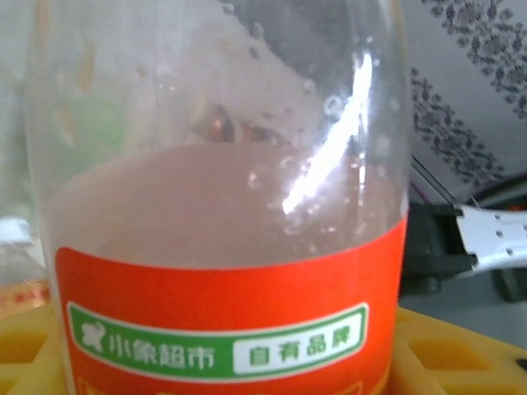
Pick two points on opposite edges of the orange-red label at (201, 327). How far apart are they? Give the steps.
Real size ≈ 4.6 cm
Edges: (67, 338), (393, 312)
Size in pixels = √((393 − 67)² + (338 − 312)²) = 327 px
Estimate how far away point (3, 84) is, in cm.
32.7
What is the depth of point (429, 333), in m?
0.07
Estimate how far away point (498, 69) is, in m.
0.54
